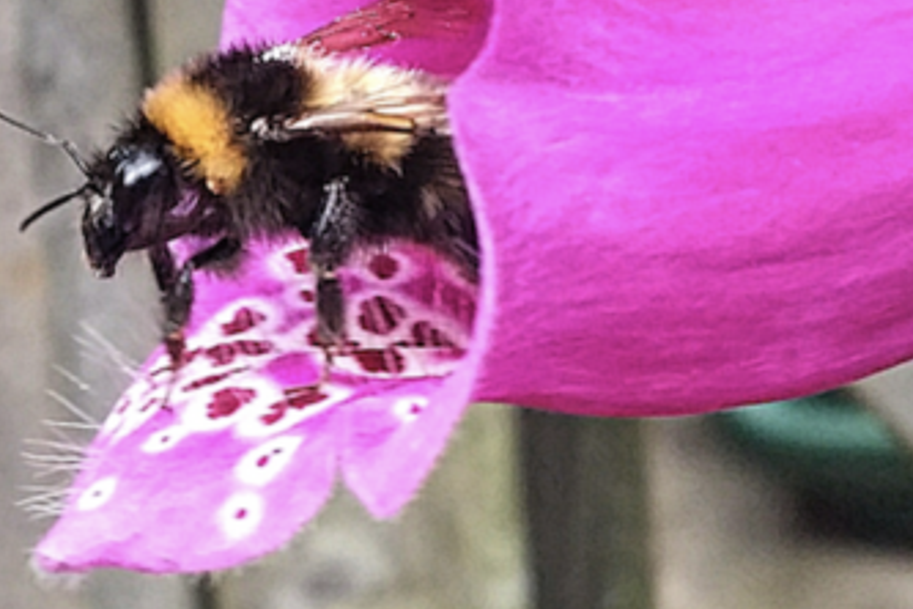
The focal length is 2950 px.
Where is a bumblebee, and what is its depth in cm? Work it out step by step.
Location: (286, 160)
Edge pixels: (23, 226), (445, 105)
Apparent span = sqrt((445 - 23)^2 + (226 - 105)^2) = 439 px
Physical span ≈ 1.8 cm
Distance from the camera = focal length * physical span / apparent span = 2950 * 1.8 / 439 = 12.1 cm
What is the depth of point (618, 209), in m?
0.098
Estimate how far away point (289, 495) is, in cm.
10.3
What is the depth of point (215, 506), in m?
0.103
